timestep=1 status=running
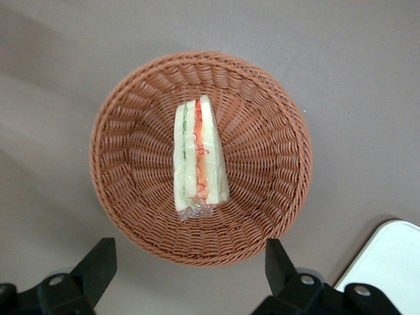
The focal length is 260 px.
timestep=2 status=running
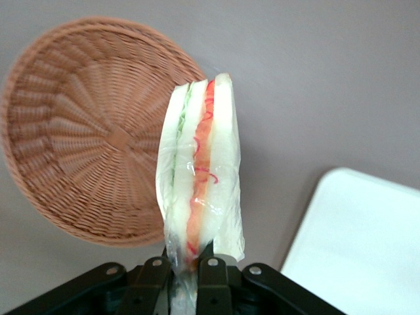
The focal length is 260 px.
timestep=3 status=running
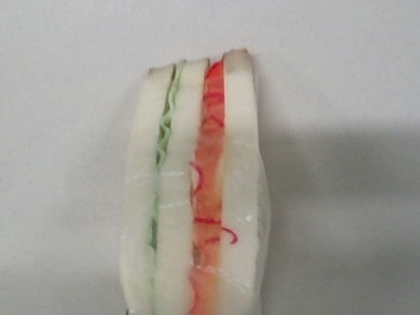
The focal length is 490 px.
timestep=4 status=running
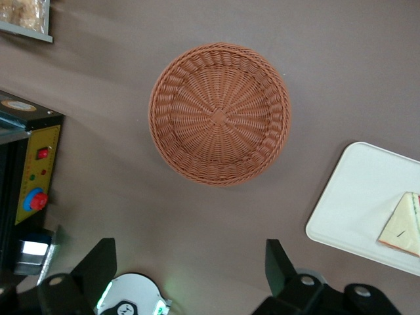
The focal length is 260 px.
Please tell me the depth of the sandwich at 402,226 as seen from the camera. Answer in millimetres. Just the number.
600
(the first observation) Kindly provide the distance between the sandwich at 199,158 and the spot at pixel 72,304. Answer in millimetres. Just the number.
207
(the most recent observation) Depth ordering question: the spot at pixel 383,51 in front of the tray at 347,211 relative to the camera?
Yes
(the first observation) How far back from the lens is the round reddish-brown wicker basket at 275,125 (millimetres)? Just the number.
339
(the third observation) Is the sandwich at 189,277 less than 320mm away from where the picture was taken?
Yes
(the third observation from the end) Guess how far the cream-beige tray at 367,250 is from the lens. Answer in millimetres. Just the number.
396
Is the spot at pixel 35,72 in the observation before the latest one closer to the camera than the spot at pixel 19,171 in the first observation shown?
Yes
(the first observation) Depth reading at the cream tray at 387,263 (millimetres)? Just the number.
407
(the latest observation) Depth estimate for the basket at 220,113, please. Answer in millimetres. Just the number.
561
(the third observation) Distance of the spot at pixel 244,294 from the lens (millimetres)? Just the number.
150
